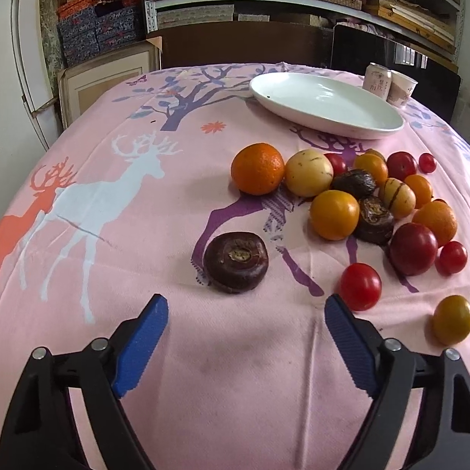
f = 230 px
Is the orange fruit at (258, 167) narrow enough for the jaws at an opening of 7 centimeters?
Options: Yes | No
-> Yes
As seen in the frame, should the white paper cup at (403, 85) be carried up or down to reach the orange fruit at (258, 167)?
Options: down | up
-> down
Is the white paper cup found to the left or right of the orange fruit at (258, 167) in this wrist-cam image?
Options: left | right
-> right
